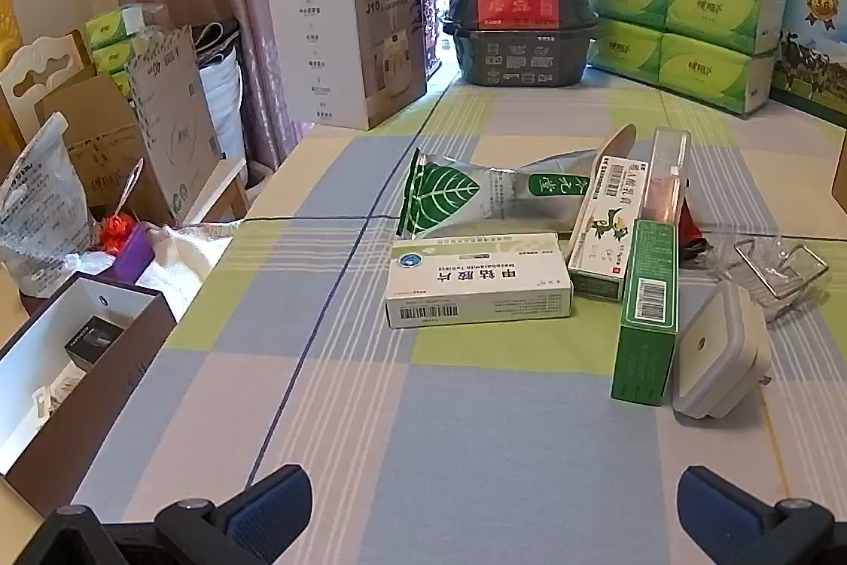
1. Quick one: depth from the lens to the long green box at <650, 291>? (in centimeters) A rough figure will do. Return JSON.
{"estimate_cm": 30}
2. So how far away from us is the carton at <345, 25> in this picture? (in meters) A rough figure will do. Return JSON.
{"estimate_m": 0.52}
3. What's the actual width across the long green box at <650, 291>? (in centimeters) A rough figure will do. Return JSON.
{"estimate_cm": 3}
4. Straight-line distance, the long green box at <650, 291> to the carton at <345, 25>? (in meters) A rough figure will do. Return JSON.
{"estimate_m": 0.45}
